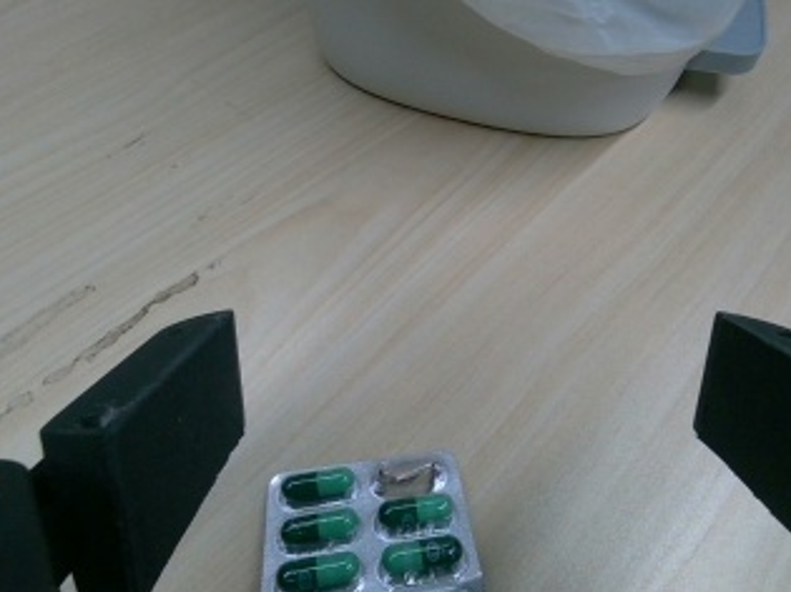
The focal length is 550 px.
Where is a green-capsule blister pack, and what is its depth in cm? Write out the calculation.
Position in the image: (367, 520)
Endpoints: (267, 526), (468, 526)
Size in the image = 468 - 267 = 201 px
Physical size ≈ 5.6 cm
Distance = focal length · physical size / size in the image = 550 · 5.6 / 201 = 15.3 cm
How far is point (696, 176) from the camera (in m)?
0.239
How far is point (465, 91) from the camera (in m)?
0.233
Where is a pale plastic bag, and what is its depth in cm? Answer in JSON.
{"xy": [626, 36], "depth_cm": 18.0}
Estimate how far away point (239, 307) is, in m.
0.196
